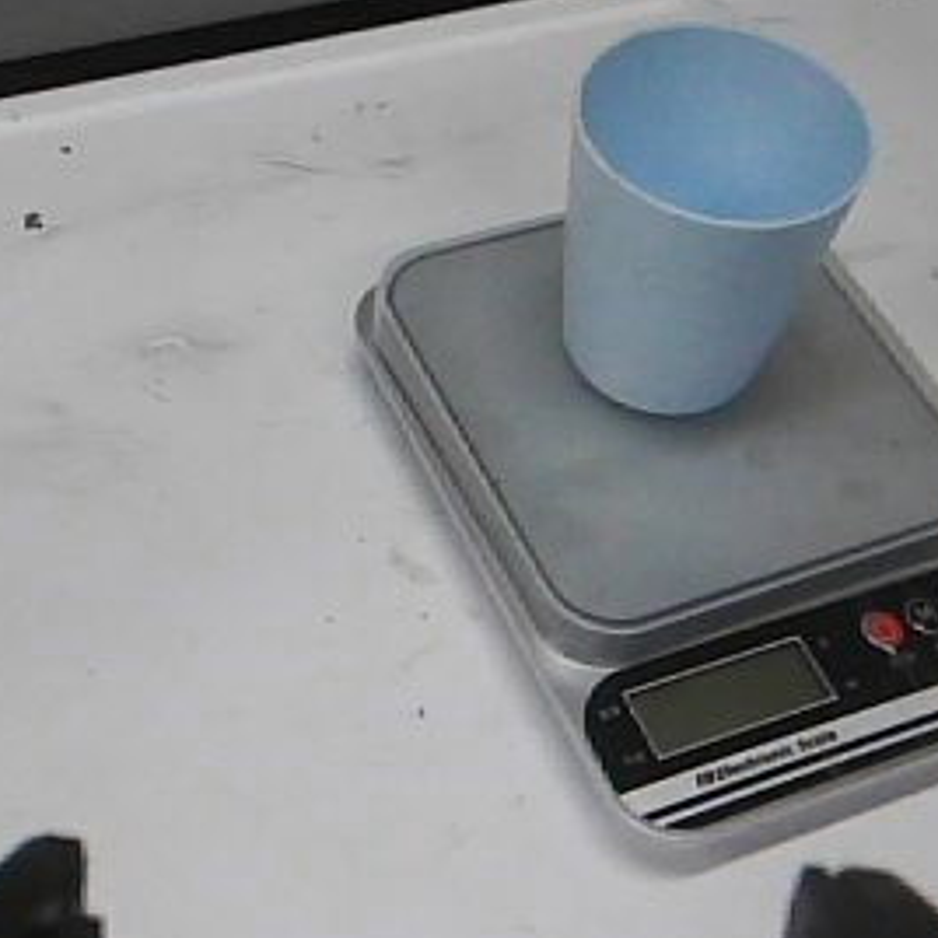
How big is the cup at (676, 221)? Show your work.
Real span ≈ 9.9 cm
Edges: (595, 385), (767, 41)
Span in pixels = √((767 − 595)² + (385 − 41)²) = 385 px
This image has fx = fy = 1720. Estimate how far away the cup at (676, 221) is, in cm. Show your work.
Depth = focal length × real span / span in pixels = 1720 × 9.9 / 385 = 44.2 cm
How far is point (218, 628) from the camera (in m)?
0.465
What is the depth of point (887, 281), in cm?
57.9
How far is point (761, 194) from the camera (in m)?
0.455
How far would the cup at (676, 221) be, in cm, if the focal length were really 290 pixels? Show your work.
Depth = focal length × real span / span in pixels = 290 × 9.9 / 385 = 7.5 cm
